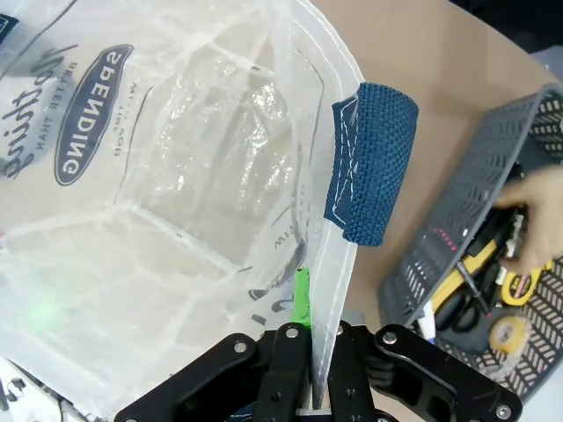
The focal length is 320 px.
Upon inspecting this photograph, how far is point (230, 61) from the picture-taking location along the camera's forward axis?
1.006 feet

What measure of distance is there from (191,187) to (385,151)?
0.856 ft

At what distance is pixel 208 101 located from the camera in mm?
318

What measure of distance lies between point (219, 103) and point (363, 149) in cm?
25.9

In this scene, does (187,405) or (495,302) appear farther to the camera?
(495,302)

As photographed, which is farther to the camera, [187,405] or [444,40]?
[444,40]

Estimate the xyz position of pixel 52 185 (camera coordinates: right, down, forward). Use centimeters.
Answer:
(-25.0, -3.9, 29.7)

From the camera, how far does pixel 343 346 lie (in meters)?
0.097

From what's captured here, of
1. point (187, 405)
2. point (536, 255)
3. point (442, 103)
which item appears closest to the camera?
point (187, 405)

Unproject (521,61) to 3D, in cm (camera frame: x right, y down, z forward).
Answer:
(31.4, -20.5, 28.7)

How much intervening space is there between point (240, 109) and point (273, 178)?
7.9 cm

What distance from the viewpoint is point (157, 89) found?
0.315 m

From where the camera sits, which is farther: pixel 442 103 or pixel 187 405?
pixel 442 103

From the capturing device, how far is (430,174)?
1.113ft

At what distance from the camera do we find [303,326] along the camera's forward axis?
10.8 cm

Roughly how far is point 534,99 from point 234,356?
26.9 centimetres

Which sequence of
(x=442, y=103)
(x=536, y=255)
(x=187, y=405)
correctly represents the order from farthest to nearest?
(x=442, y=103), (x=536, y=255), (x=187, y=405)

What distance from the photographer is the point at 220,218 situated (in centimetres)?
32.5

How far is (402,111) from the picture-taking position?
9.2 cm

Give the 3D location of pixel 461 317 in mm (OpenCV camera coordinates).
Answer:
(226, 119, 336)

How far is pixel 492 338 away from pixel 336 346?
371mm

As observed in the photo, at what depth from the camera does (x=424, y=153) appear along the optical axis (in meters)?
0.337

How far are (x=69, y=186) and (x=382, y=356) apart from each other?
346 mm
